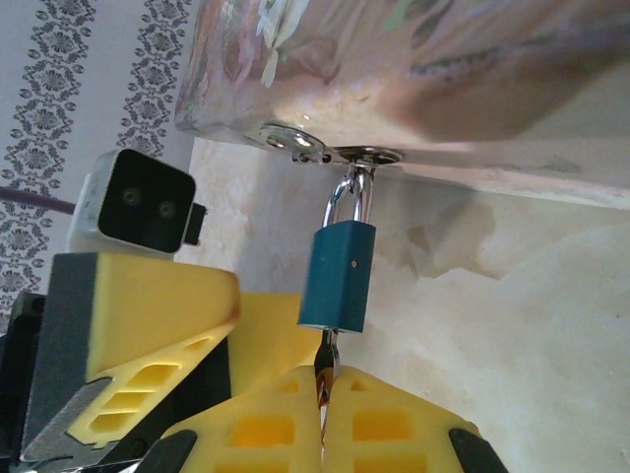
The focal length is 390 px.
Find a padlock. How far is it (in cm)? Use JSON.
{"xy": [340, 265], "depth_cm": 8.6}
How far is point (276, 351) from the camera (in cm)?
14.6
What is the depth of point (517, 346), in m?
0.111
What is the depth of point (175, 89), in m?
0.658
